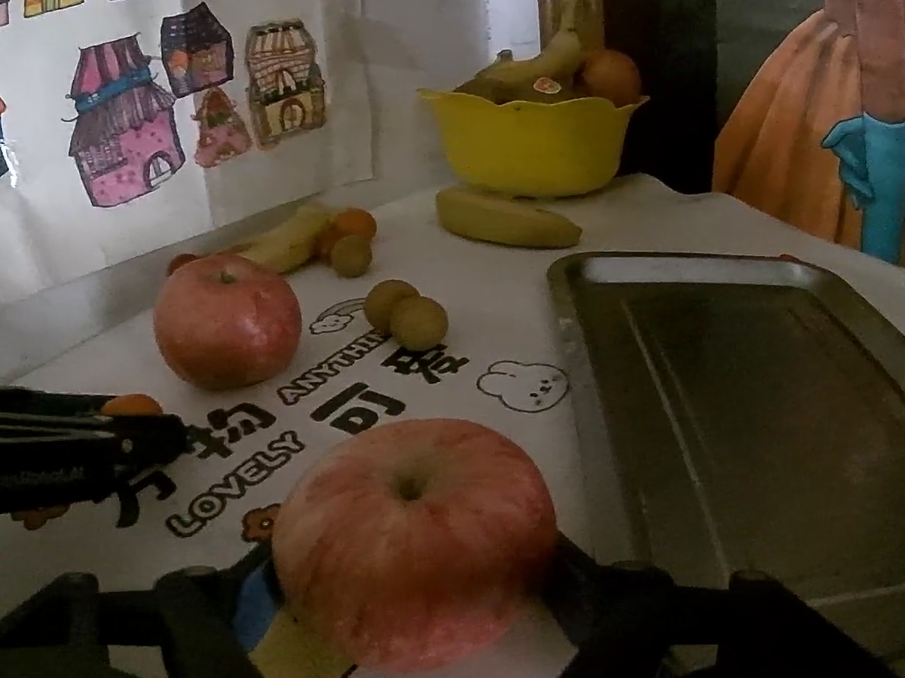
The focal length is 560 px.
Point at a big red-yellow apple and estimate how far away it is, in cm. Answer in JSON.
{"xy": [416, 542], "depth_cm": 10.2}
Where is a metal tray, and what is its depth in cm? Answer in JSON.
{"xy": [776, 429], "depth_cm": 19.7}
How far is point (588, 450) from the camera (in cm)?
19.5
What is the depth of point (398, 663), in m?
0.107
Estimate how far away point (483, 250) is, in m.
0.380
